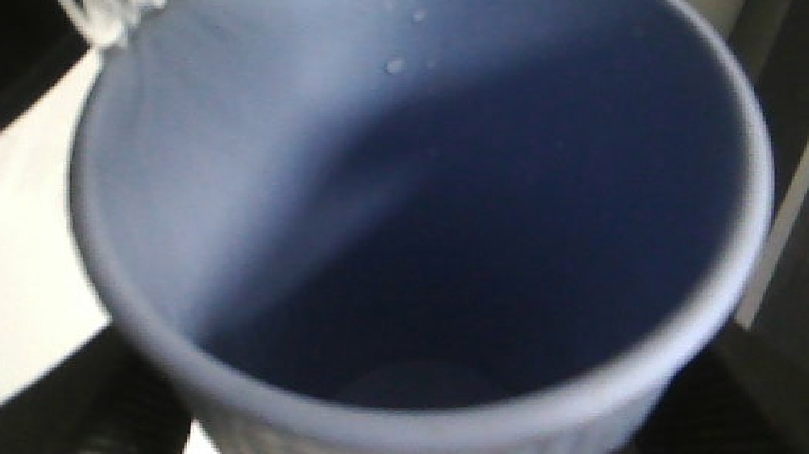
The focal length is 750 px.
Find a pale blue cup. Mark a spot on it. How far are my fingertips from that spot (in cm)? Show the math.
Where the fingertips would meet: at (429, 323), depth: about 11.7 cm
Pale blue cup: at (419, 213), depth: about 16.2 cm
Ahead = object depth - fingertip depth = 16.2 - 11.7 = 4.5 cm
Right of the fingertips: about -0.2 cm
Down from the fingertips: about -1.2 cm
Straight-line distance = sqrt(ahead^2 + right^2 + down^2) = sqrt(4.5^2 + (-0.2)^2 + (-1.2)^2) = 4.7 cm
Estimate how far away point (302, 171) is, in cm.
14.9
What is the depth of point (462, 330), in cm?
17.3
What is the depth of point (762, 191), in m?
0.098
